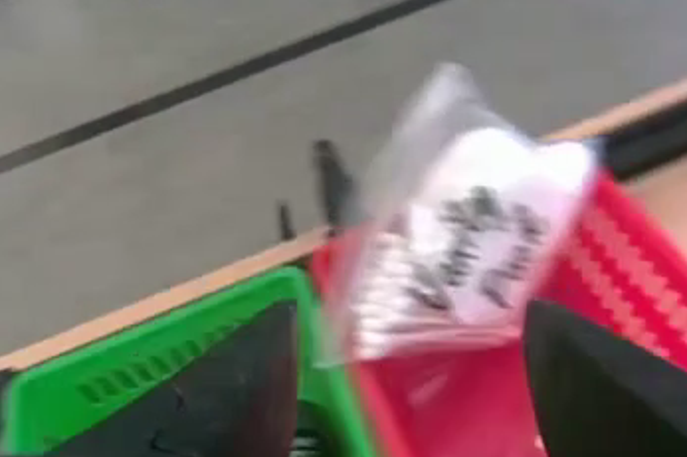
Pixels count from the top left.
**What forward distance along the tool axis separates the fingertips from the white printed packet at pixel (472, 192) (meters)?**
Around 0.09 m

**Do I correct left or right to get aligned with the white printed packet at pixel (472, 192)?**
Right

